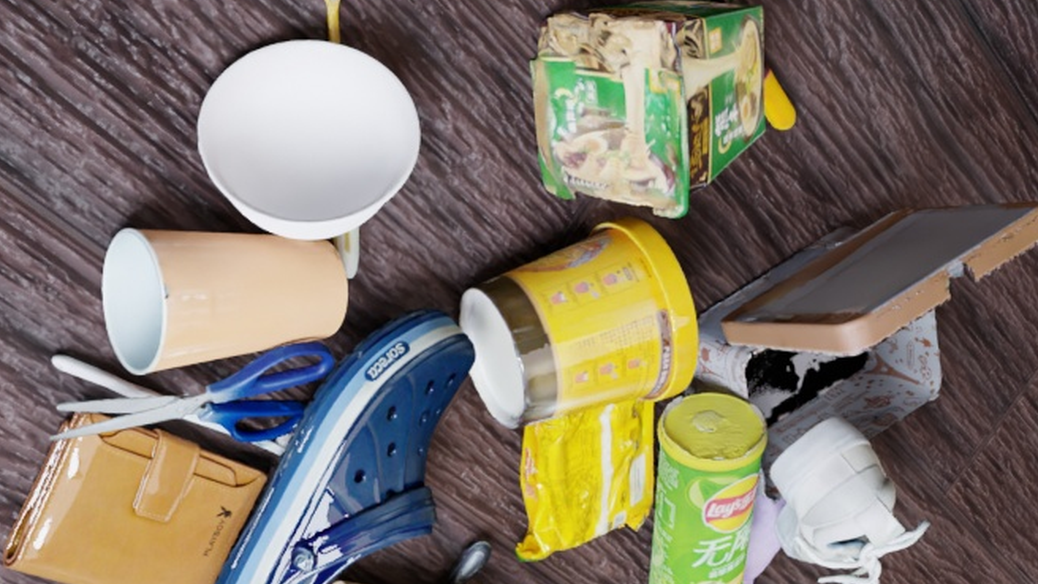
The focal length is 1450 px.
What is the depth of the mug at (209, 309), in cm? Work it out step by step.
Edges: (102, 300), (347, 300)
True span across the view ≈ 13.7 cm
Span in pixels = 347 − 102 = 245 px
Distance = focal length × true span / span in pixels = 1450 × 13.7 / 245 = 81.1 cm
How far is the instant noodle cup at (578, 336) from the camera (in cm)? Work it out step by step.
Edges: (470, 372), (697, 321)
True span across the view ≈ 14.6 cm
Span in pixels = √((697 − 470)² + (372 − 321)²) = 233 px
Distance = focal length × true span / span in pixels = 1450 × 14.6 / 233 = 90.9 cm
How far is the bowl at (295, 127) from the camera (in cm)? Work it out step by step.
Edges: (197, 138), (420, 138)
True span across the view ≈ 12.3 cm
Span in pixels = 420 − 197 = 223 px
Distance = focal length × true span / span in pixels = 1450 × 12.3 / 223 = 80.0 cm
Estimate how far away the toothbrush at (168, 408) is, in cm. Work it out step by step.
Edges: (56, 434), (283, 449)
True span across the view ≈ 13.4 cm
Span in pixels = √((283 − 56)² + (449 − 434)²) = 227 px
Distance = focal length × true span / span in pixels = 1450 × 13.4 / 227 = 85.6 cm
